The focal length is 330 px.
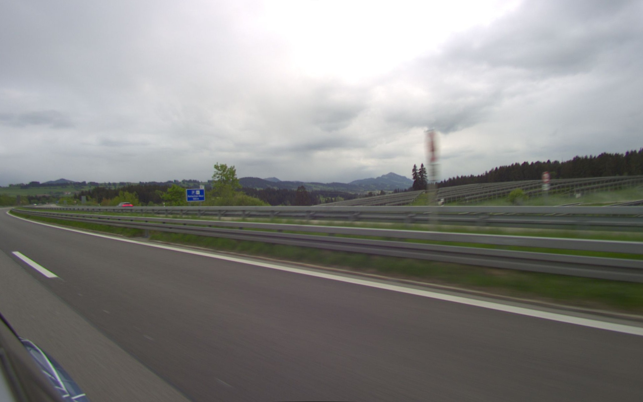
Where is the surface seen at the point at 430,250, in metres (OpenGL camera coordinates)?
(2.23, -0.95, -6.53)

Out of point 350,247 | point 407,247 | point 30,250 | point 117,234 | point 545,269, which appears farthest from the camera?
point 117,234

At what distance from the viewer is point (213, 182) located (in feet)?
227

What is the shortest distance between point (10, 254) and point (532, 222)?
49.7 feet

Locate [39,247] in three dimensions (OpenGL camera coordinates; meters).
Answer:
(-10.76, -1.78, -12.95)

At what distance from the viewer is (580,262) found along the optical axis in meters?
5.02

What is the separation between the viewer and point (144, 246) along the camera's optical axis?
13.0 m

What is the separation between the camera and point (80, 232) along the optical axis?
20.2 metres

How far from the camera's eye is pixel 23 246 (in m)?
13.3

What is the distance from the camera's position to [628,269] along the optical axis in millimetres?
4669

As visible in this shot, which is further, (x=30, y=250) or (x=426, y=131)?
(x=30, y=250)

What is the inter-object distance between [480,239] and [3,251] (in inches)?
582

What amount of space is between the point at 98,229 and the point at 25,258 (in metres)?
10.5

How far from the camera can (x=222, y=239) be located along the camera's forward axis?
1124cm

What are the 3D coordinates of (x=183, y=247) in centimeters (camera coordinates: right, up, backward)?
(-482, -167, -1213)

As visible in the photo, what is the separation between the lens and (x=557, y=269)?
5148 mm

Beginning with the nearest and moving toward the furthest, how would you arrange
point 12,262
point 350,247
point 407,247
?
1. point 407,247
2. point 350,247
3. point 12,262

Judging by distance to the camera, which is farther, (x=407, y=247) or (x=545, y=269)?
(x=407, y=247)

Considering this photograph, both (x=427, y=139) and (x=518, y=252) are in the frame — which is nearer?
(x=518, y=252)

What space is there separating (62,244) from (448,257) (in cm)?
1488

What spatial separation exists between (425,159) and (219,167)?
64.1 m

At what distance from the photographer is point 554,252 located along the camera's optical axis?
5195mm

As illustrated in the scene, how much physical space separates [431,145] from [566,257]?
3595 millimetres
